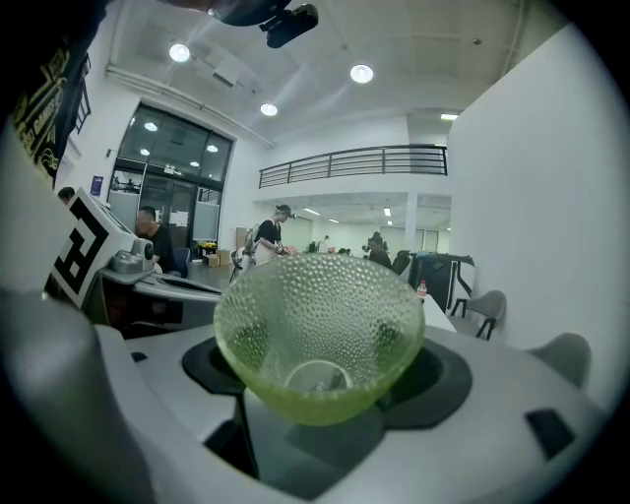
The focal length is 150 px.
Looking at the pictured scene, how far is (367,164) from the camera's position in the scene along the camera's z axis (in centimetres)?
351.6

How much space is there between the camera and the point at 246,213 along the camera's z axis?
556.8cm

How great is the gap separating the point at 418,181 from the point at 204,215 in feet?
21.11

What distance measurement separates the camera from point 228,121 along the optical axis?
3.93 m

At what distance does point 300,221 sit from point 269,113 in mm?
5314

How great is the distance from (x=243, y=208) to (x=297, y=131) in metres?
3.63

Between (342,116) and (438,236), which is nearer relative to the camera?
(342,116)

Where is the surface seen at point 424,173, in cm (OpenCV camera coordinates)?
(238.1, -167.1, 269.1)

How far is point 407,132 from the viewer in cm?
296.7

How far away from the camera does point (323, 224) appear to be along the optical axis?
7911 mm

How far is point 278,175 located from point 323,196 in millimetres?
2253

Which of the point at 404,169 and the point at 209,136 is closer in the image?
the point at 404,169

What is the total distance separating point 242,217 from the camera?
5458mm

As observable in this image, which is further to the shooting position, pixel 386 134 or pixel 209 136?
pixel 209 136

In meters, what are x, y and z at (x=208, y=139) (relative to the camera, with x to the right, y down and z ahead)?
(-3.900, -3.905, 3.875)

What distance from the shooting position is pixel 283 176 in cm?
502.6

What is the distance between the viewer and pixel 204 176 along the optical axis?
412.4 cm
